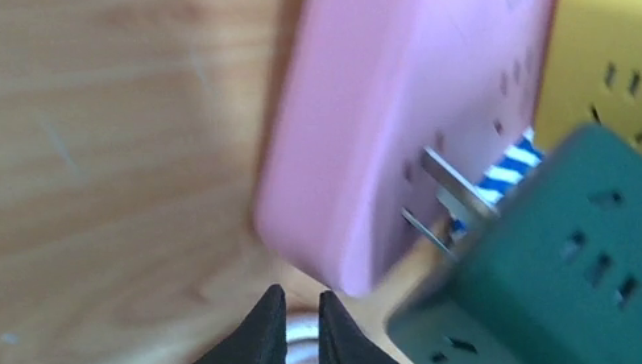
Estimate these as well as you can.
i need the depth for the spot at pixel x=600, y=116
Roughly 158 mm.
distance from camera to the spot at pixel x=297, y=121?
Looks like 130 mm.
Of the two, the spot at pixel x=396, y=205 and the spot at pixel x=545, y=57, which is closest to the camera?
The spot at pixel x=396, y=205, it seems.
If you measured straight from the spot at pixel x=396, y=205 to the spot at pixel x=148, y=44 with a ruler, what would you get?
Roughly 65 mm.
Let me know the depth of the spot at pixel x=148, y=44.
It's 120 mm away.
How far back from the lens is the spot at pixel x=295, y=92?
Close to 129 mm.
